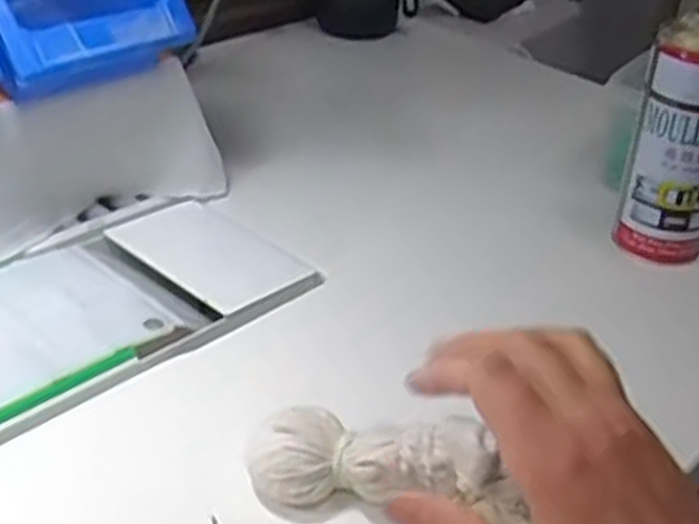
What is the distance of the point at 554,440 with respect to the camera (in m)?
0.315

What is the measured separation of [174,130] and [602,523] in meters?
0.462

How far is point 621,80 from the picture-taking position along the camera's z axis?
709 millimetres

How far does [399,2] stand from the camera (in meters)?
1.041

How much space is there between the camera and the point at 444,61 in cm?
93.4

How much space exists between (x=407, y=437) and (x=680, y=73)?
0.311m

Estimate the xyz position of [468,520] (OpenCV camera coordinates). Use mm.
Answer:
(42, 89, 332)

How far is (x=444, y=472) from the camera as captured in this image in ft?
1.430

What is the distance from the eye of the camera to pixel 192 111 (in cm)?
67.5

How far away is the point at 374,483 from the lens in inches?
17.53

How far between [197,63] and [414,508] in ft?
2.265

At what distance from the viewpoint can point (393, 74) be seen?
3.006ft

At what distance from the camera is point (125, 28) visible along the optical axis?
1.930 feet

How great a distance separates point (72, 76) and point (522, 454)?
0.383 m

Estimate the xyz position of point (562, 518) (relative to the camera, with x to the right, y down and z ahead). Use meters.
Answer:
(0.069, 0.083, 0.306)

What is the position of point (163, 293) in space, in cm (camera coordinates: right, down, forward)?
(-11.2, 1.9, 59.6)
